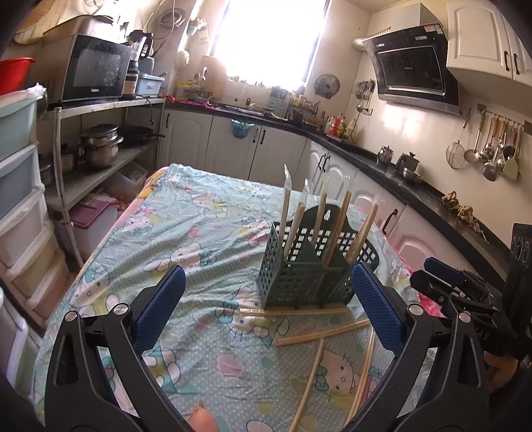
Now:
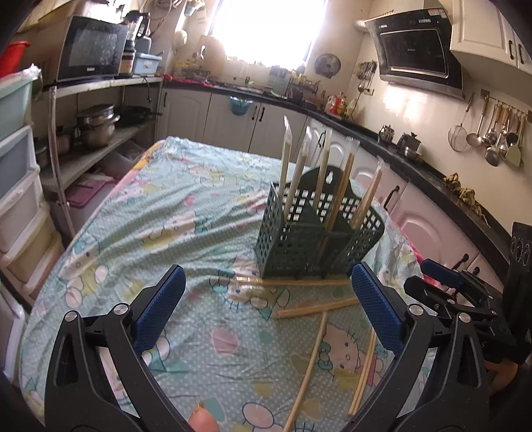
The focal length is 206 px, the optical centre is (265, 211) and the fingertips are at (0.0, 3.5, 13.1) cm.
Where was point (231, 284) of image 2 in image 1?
[235, 314]
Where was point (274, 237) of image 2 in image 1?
[275, 273]
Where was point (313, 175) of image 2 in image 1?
[312, 214]
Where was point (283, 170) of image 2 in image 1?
[284, 210]
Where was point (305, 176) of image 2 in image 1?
[304, 216]
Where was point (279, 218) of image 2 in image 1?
[280, 256]
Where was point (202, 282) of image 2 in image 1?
[209, 313]
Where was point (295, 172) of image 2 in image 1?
[296, 215]
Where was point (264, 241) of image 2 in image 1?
[265, 275]
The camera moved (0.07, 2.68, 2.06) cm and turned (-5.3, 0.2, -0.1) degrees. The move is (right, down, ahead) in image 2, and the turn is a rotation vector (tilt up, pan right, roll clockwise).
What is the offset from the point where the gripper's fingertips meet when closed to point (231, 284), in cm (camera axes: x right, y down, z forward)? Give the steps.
In image 1: (235, 314)
Lens distortion: too large to triangulate
Depth ≈ 26.4 cm
Right of the camera ≈ -4.6 cm
Down from the camera ≈ 9.8 cm
Offset = (right, down, depth) - fingertips = (-4.6, 9.8, 26.4) - (0.0, 3.5, 13.1) = (-4.6, 6.3, 13.3) cm
Would closing now pinch that exact spot? no
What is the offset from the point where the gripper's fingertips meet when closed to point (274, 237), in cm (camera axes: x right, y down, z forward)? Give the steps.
In image 1: (275, 273)
Lens distortion: too large to triangulate
Depth ≈ 25.1 cm
Right of the camera = (x - centre x) * depth / focal length = (274 - 265) * 25.1 / 206 = 1.1 cm
Down from the camera = (y - centre y) * depth / focal length = (237 - 211) * 25.1 / 206 = 3.2 cm
Offset = (right, down, depth) - fingertips = (1.1, 3.2, 25.1) - (0.0, 3.5, 13.1) = (1.1, -0.3, 12.0) cm
Would closing now pinch that exact spot? no
